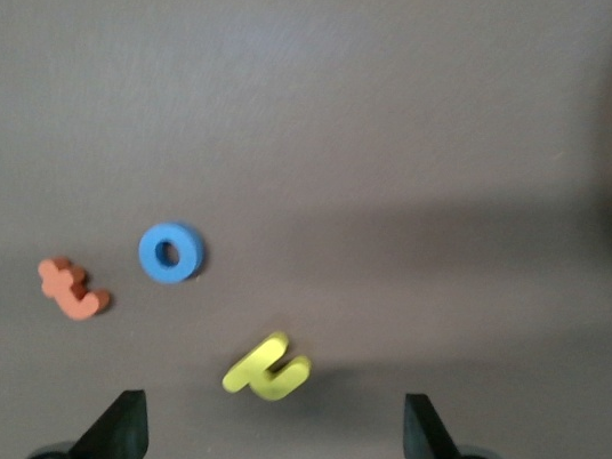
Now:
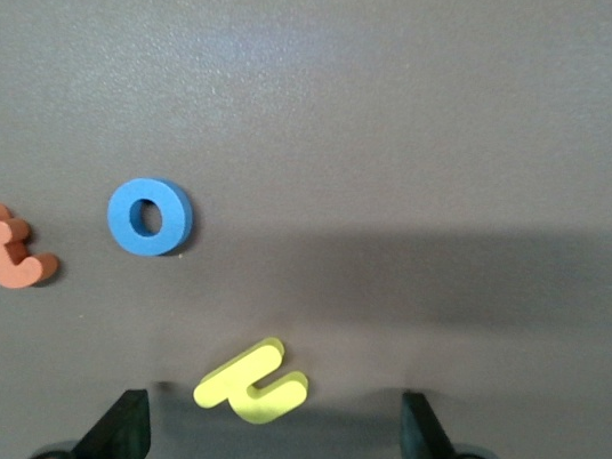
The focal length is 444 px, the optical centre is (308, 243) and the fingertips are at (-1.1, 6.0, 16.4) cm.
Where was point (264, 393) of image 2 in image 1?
[276, 375]
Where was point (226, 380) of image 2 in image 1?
[246, 370]
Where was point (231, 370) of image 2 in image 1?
[248, 361]
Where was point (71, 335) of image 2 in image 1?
[127, 349]
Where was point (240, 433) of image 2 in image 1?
[264, 407]
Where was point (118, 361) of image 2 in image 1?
[164, 365]
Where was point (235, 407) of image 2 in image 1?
[255, 389]
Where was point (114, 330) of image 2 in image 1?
[158, 341]
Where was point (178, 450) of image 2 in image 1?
[219, 427]
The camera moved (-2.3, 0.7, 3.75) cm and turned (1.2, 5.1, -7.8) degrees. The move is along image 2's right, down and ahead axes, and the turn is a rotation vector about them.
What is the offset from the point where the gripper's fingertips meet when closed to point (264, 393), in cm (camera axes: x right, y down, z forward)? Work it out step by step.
Same point in image 1: (276, 375)
Lens distortion: small
Corrected for the turn = (276, 375) rotated by (-1.2, -5.1, 7.8) degrees = (217, 378)
Disparity in x = 217 - 264 = -47 px
Pixels from centre = 217 - 308 = -91 px
Depth = (focal length * move right - pixels from centre * move ahead) / disparity = (444 * (-2.3) - (-91) * 3.75) / (-47) = (-1021.2 - (-341.25)) / (-47) = -679.95 / (-47) = 14.5 cm
Right of the camera = (x - centre x) * depth / focal length = (264 - 308) * 14.5 / 444 = -1.4 cm
Down from the camera = (y - centre y) * depth / focal length = (393 - 243) * 14.5 / 444 = 4.9 cm
Offset = (right, down, depth) - fingertips = (-1.4, 4.9, 14.5) - (-1.1, 6.0, 16.4) = (-0.3, -1.1, -1.9) cm
Between the fingers? maybe
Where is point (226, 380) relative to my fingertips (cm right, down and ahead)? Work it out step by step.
Same point in image 1: (246, 370)
Lens distortion: small
Corrected for the turn = (246, 370) rotated by (-1.2, -5.1, 7.8) degrees = (187, 370)
Disparity in x = 187 - 226 = -39 px
Pixels from centre = 187 - 308 = -121 px
Depth = (focal length * move right - pixels from centre * move ahead) / disparity = (444 * (-2.3) - (-121) * 3.75) / (-39) = (-1021.2 - (-453.75)) / (-39) = -567.45 / (-39) = 14.6 cm
Right of the camera = (x - centre x) * depth / focal length = (226 - 308) * 14.6 / 444 = -2.7 cm
Down from the camera = (y - centre y) * depth / focal length = (380 - 243) * 14.6 / 444 = 4.5 cm
Offset = (right, down, depth) - fingertips = (-2.7, 4.5, 14.6) - (-1.1, 6.0, 16.4) = (-1.6, -1.5, -1.8) cm
Between the fingers? maybe
